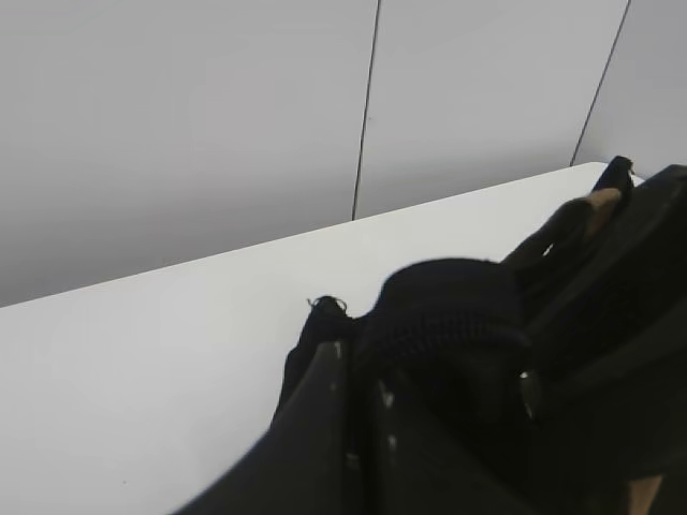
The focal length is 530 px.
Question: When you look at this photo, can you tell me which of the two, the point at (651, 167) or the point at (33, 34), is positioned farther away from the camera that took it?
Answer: the point at (651, 167)

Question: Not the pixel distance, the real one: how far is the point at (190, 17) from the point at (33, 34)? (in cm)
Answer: roughly 13.1 centimeters

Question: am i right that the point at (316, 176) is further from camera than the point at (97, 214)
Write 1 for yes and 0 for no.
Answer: 1

